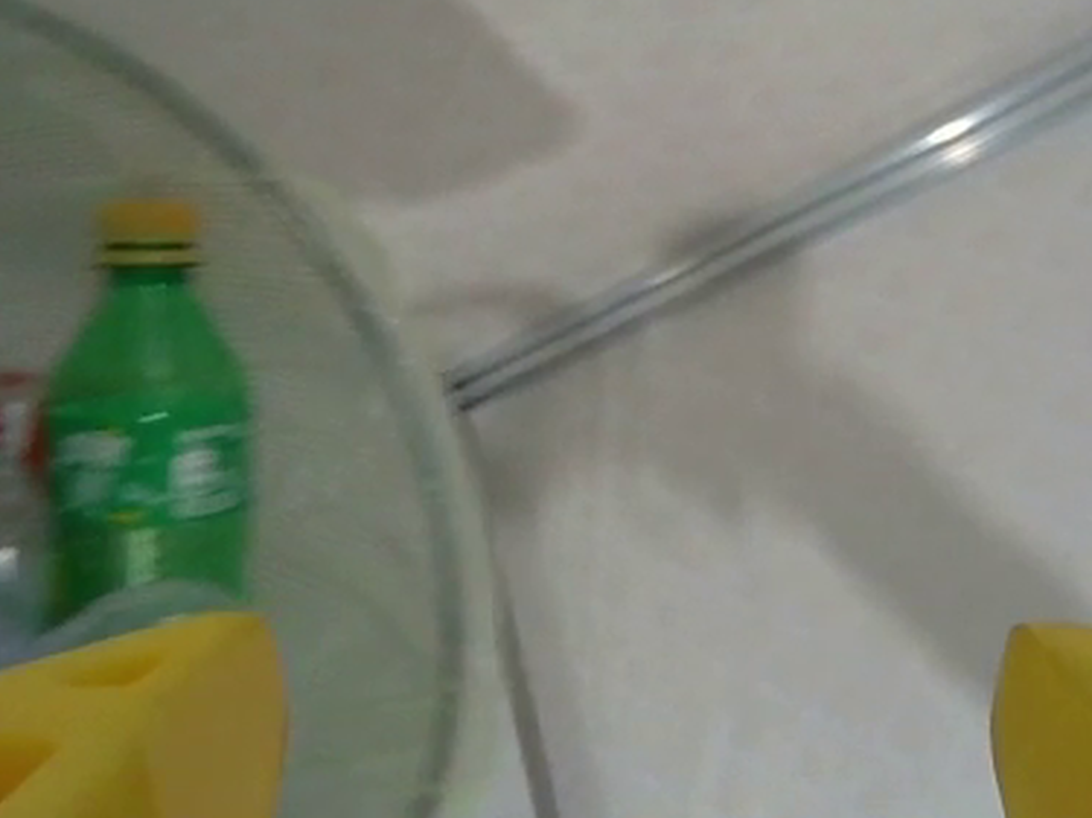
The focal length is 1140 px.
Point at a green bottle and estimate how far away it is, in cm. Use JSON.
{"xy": [149, 391], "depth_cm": 33.8}
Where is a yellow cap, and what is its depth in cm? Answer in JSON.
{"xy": [144, 231], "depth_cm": 34.7}
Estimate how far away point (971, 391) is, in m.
0.81
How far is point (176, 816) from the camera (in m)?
0.08
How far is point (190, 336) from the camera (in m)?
0.35
